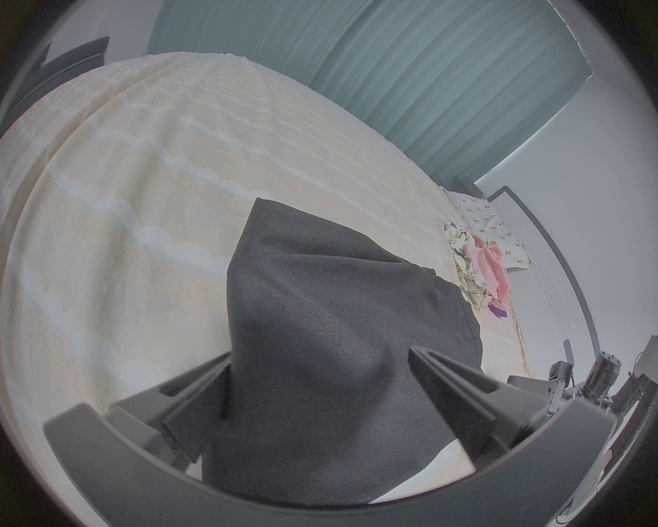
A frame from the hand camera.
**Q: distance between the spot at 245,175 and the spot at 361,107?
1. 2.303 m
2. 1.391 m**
2

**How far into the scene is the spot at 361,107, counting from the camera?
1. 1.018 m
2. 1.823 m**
1

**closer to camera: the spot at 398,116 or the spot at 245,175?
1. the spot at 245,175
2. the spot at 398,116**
1

